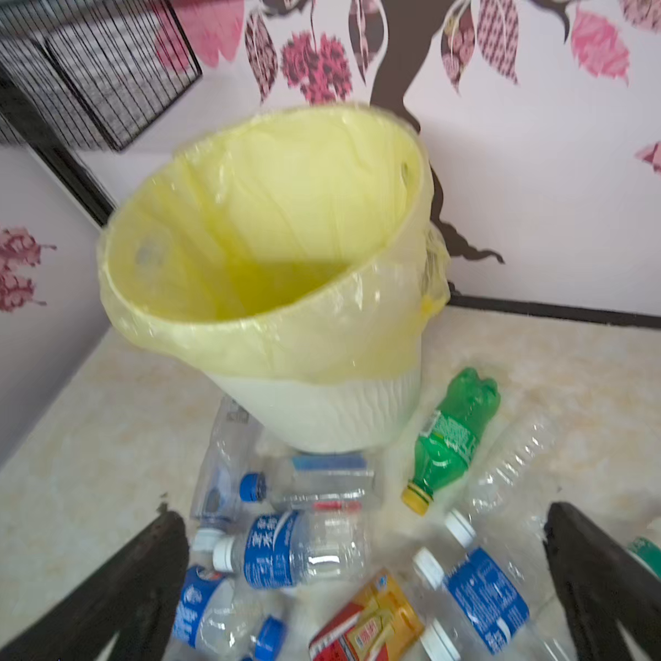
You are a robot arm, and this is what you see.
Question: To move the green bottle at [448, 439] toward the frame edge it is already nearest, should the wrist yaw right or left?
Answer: left

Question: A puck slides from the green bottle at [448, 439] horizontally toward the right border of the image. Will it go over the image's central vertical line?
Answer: no

